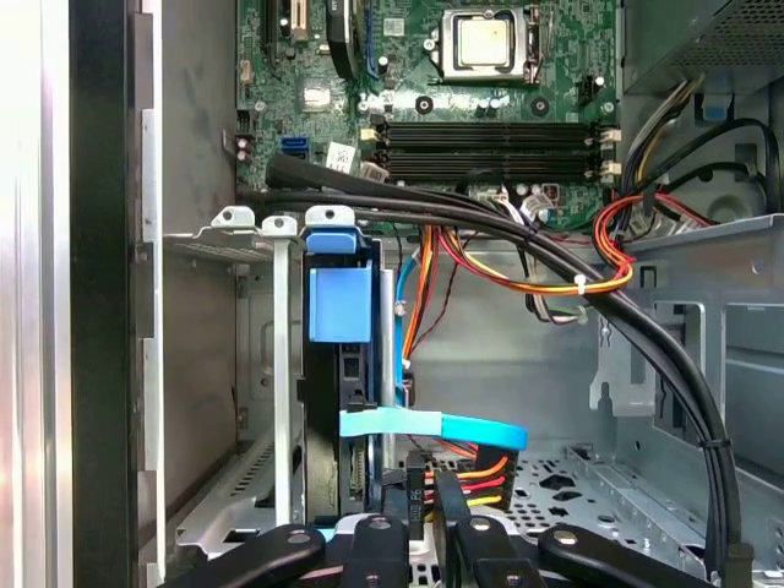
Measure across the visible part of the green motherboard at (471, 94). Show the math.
Physical size ≈ 24.4 cm
Edge pixels: (237, 94), (615, 94)
Apparent size = 615 − 237 = 378 px
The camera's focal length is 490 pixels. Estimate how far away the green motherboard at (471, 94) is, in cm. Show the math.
Distance from the camera = focal length × physical size / apparent size = 490 × 24.4 / 378 = 31.6 cm
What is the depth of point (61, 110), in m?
0.33
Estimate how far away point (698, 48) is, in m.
0.26
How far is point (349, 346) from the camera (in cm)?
17.5
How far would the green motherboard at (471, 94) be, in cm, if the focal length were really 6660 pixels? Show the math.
Distance from the camera = focal length × physical size / apparent size = 6660 × 24.4 / 378 = 429.9 cm
